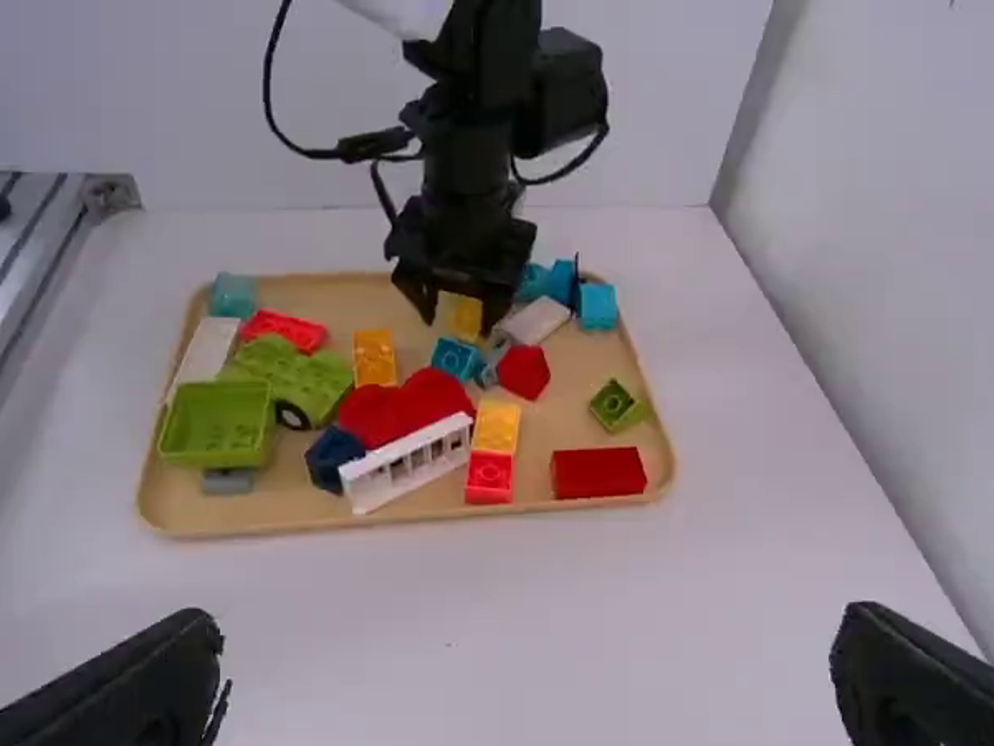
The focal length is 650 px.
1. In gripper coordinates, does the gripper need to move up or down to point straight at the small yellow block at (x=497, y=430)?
Down.
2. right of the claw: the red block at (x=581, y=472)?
yes
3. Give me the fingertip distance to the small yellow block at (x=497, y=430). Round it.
Roughly 38 centimeters.
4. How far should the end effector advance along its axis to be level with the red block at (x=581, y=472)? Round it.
33 centimeters forward.
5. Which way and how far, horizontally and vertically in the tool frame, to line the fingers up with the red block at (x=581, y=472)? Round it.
4 centimeters right; 17 centimeters down.
